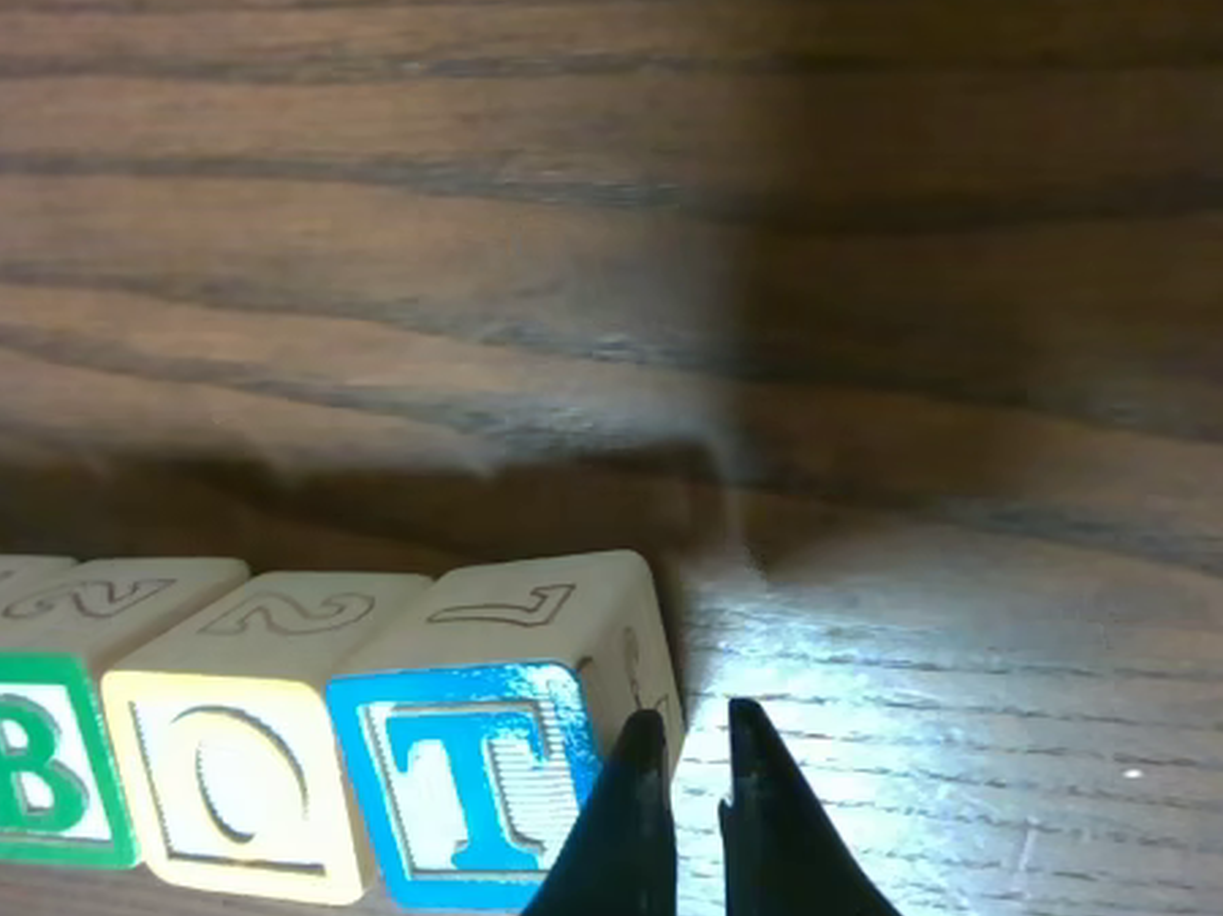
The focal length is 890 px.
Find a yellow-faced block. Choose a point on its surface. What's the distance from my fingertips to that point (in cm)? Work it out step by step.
Where the fingertips would meet: pixel (669, 782), depth ≈ 9.5 cm
Yellow-faced block: pixel (218, 716), depth ≈ 9.8 cm
Forward = object depth - fingertip depth = 9.8 - 9.5 = 0.3 cm
Right of the fingertips ≈ -5.1 cm
Down from the fingertips ≈ -0.6 cm
Total distance = √(forward² + right² + down²) = √(0.3² + (-5.1)² + (-0.6)²) = 5.1 cm
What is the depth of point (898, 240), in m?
0.099
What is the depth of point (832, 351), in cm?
10.4
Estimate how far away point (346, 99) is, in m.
0.108
